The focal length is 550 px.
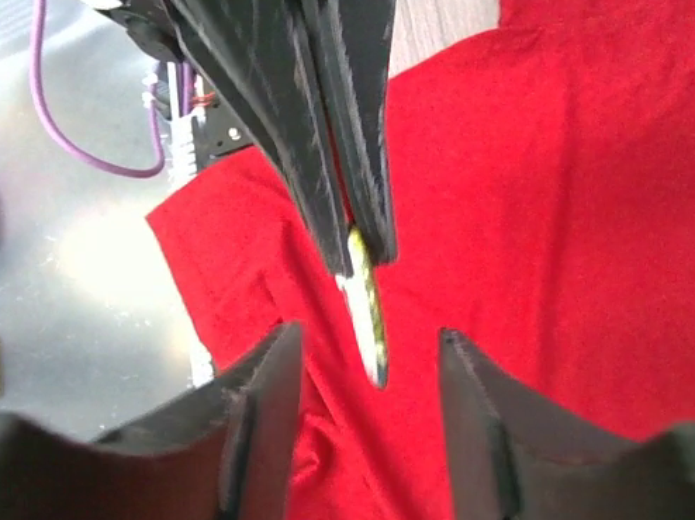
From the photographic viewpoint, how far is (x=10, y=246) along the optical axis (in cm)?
66.2

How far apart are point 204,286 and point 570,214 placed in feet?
1.074

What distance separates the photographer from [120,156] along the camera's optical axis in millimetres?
605

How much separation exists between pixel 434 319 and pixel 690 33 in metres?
0.274

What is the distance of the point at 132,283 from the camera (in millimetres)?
571

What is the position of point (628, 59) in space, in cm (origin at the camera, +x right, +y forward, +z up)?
(20.4, 38.9, 14.6)

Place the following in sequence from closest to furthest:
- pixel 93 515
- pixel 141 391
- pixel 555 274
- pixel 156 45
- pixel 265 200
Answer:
1. pixel 93 515
2. pixel 555 274
3. pixel 156 45
4. pixel 265 200
5. pixel 141 391

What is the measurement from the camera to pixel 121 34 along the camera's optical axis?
24.86 inches

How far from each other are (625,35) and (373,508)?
40.2cm

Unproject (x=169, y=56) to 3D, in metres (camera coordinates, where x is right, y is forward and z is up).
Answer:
(-0.146, 0.464, 0.167)

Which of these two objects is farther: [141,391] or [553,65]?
[141,391]

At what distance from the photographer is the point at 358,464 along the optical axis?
0.426m

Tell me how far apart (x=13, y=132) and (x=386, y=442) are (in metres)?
0.589

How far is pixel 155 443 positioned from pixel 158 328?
50.6 centimetres

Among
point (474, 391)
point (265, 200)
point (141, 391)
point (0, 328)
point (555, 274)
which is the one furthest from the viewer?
point (0, 328)

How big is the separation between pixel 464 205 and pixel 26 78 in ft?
1.906

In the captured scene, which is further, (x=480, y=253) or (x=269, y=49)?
(x=480, y=253)

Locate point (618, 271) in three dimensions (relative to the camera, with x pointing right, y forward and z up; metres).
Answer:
(0.189, 0.372, -0.008)

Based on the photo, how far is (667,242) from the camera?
1.185 feet

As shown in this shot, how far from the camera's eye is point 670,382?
34.8 cm

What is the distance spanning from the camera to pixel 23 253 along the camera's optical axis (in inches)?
25.63

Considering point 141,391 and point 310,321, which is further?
point 141,391

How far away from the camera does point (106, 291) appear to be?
23.05 inches
